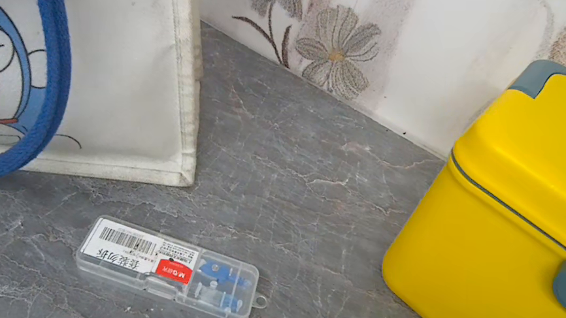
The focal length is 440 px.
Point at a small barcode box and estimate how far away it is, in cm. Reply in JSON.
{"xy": [141, 260], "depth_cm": 30.7}
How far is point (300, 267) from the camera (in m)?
0.35
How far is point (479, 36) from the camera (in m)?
0.43
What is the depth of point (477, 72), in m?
0.45
